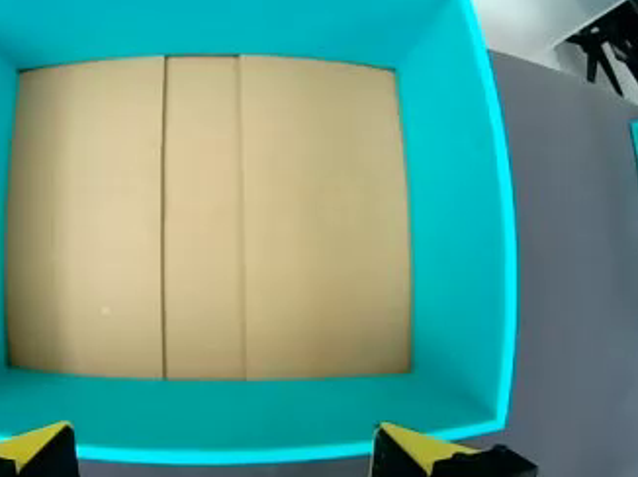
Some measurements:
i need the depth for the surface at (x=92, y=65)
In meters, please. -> 0.309 meters
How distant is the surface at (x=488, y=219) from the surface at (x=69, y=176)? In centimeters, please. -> 32.1 centimeters
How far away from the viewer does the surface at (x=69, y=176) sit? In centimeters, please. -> 29.9 centimeters
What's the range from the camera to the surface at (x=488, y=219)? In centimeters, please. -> 25.0 centimeters
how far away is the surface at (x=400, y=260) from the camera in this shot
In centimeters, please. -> 35.9 centimeters
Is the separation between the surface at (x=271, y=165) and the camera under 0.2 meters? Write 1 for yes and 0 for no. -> 0
